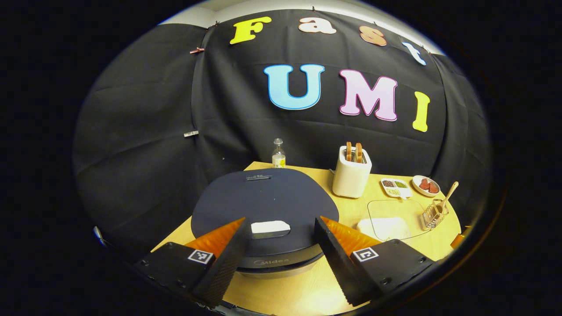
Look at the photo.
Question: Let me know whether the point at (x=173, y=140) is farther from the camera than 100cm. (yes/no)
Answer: No

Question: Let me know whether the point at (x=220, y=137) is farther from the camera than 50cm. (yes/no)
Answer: Yes

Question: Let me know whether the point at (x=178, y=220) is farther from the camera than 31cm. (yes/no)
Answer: Yes

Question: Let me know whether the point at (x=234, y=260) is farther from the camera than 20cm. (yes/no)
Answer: No

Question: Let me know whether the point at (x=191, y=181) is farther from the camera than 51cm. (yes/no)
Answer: Yes

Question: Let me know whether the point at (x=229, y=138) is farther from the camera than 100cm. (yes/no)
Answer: No

